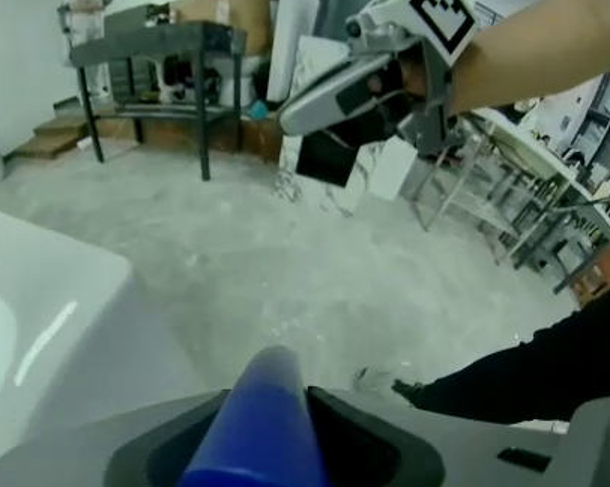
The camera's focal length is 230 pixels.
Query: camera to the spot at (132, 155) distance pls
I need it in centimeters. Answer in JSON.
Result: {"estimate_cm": 142}
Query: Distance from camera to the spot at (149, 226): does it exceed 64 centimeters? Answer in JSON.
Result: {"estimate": true}
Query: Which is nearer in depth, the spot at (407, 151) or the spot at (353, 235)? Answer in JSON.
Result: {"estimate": "spot at (353, 235)"}
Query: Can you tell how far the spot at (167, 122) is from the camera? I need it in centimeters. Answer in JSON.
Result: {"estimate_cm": 152}
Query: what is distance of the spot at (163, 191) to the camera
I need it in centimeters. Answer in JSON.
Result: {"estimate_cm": 113}
